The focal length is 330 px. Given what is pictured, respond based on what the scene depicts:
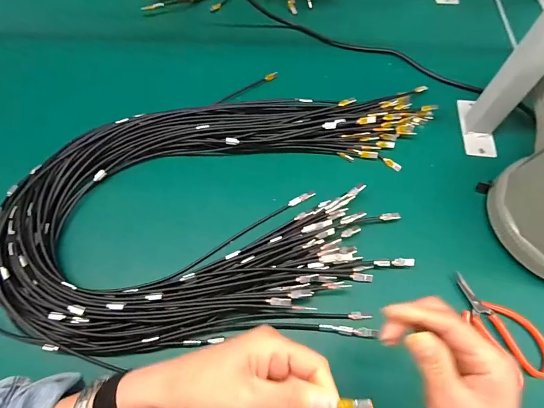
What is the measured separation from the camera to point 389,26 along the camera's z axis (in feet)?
2.069

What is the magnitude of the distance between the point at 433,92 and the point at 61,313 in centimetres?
55.7

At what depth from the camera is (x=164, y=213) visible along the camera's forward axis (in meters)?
0.528

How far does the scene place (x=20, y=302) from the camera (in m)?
0.347

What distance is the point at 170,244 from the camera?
54.1 centimetres

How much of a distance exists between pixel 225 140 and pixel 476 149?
1.114 ft

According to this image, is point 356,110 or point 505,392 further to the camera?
point 356,110

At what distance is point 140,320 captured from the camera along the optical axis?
0.338 meters

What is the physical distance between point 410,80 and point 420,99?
3.9 cm

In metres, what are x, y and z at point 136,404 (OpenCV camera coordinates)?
(-0.091, 0.133, 0.219)

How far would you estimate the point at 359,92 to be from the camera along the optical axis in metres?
0.522

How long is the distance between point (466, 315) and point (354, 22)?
21.10 inches

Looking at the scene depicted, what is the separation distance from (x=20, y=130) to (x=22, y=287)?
2.099 feet

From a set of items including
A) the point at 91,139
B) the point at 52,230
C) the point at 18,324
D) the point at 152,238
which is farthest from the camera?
the point at 152,238

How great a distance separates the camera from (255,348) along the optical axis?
21.4 cm

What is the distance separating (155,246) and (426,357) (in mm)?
416

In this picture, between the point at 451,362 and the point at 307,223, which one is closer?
the point at 451,362

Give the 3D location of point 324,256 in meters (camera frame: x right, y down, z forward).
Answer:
(0.057, 0.058, 0.367)

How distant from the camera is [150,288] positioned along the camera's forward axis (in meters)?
0.358

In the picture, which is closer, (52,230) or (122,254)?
(52,230)

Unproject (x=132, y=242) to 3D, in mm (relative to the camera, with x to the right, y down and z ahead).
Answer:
(-206, 56, 485)

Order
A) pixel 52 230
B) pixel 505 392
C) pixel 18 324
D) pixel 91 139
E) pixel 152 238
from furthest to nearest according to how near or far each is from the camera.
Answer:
1. pixel 152 238
2. pixel 91 139
3. pixel 52 230
4. pixel 18 324
5. pixel 505 392

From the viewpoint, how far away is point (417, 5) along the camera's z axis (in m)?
0.634
